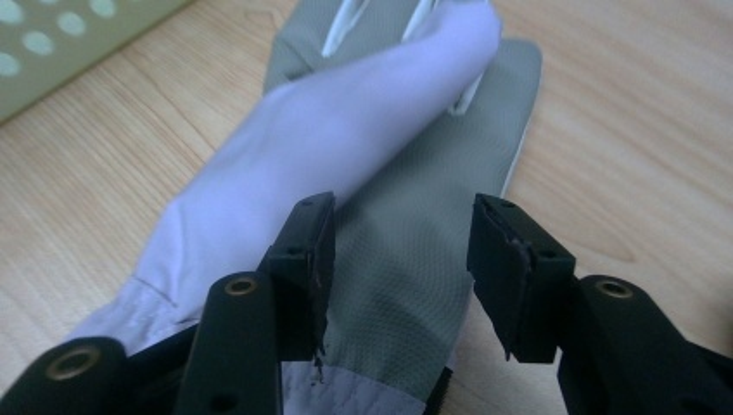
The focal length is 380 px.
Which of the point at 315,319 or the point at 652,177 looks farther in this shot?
the point at 652,177

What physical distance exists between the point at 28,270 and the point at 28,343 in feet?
0.09

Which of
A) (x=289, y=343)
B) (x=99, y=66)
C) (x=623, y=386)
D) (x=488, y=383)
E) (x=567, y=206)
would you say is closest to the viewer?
(x=623, y=386)

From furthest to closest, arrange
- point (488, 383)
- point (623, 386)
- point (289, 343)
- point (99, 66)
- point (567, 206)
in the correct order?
point (99, 66), point (567, 206), point (488, 383), point (289, 343), point (623, 386)

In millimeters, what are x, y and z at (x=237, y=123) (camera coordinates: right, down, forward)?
(-57, -37, 166)

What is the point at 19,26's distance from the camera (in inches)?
5.69

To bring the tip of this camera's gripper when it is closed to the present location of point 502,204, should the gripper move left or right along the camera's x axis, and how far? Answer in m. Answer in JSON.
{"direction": "right", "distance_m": 0.025}

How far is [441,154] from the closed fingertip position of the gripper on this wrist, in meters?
0.03

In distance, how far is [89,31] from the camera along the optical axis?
164 mm

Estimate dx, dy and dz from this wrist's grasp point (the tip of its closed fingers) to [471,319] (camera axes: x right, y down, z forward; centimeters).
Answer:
(2.9, 3.3, 2.1)

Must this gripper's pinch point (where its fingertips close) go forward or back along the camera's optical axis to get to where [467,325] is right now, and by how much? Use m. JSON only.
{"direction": "forward", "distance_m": 0.021}

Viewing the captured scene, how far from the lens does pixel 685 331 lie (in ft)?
0.44

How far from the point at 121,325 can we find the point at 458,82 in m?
0.10

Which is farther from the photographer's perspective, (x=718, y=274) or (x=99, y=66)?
(x=99, y=66)

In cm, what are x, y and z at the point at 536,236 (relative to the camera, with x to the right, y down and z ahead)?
(3.4, 0.6, 7.6)

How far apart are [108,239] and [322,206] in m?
0.11

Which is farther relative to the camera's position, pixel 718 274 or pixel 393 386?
pixel 718 274

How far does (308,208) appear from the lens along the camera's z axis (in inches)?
3.38

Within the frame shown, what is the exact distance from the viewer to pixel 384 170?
0.386 ft

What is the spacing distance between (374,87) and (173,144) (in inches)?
4.24

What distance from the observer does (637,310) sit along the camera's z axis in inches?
2.38

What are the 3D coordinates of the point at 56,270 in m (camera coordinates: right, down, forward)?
(-0.115, 0.024, 0.139)

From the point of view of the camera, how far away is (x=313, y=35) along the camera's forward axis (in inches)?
6.05

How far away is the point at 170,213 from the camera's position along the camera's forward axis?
98mm

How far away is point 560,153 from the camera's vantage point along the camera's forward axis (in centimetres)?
16.4

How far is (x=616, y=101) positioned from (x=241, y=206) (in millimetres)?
178

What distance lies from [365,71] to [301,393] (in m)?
0.08
